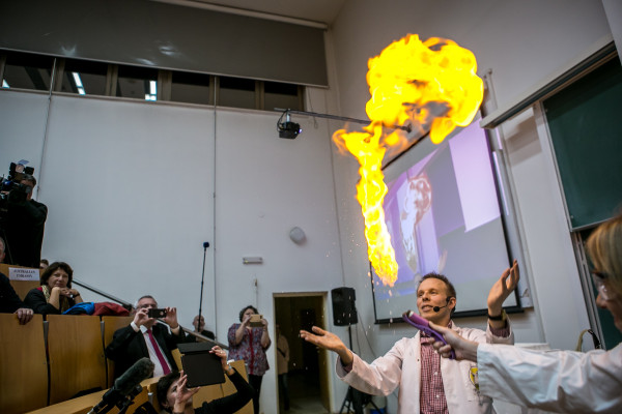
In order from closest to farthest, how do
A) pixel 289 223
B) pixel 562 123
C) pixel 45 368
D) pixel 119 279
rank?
pixel 45 368 → pixel 562 123 → pixel 119 279 → pixel 289 223

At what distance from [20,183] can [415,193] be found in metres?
4.76

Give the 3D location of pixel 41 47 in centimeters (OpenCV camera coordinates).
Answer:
(-474, -282, 693)

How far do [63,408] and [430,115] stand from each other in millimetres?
4949

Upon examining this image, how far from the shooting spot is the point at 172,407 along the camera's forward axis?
8.25ft

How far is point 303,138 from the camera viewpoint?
26.5ft

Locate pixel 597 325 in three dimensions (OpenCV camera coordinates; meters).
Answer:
(2.28, 0.94, 3.13)

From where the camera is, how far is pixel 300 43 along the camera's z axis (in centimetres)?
870

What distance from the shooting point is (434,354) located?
7.25ft

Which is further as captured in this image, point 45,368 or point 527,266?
point 527,266

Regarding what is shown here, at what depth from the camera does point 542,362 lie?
1273mm

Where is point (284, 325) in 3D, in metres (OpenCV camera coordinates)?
(-0.65, 2.94, 9.73)

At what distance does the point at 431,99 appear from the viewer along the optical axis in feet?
17.3

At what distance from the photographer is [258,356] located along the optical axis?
5559 millimetres

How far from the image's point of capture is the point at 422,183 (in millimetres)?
5344

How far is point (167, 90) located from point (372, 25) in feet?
13.4

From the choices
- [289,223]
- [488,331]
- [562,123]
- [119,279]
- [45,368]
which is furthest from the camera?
[289,223]

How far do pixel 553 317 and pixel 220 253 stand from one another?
5.10 meters

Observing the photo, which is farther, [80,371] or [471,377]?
[80,371]

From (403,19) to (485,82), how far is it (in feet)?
8.11

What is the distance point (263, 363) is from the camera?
5.56 meters

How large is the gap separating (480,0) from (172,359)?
510 centimetres

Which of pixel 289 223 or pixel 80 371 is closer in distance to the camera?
pixel 80 371
